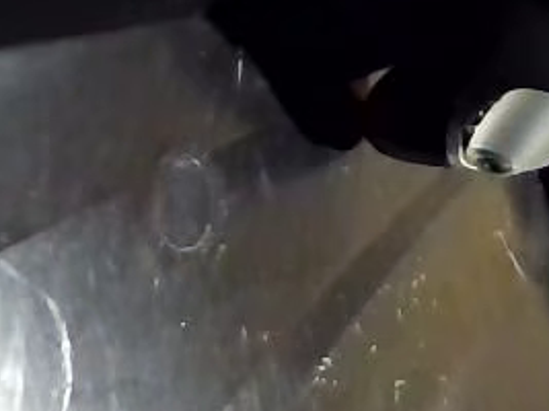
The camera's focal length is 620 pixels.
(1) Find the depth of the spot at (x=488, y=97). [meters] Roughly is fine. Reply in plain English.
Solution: Seen from the camera, the spot at (x=488, y=97) lies at a depth of 0.08 meters.
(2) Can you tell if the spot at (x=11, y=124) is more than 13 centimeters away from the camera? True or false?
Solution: false
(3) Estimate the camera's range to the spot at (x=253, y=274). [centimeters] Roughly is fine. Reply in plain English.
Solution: From where the picture was taken, the spot at (x=253, y=274) is about 9 centimeters away.
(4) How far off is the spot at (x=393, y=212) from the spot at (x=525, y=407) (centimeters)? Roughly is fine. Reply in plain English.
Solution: The spot at (x=525, y=407) and the spot at (x=393, y=212) sit about 5 centimeters from each other.
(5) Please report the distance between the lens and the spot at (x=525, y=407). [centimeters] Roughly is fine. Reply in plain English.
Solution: In camera coordinates, the spot at (x=525, y=407) has a depth of 13 centimeters.
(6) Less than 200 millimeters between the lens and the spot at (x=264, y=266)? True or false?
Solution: true
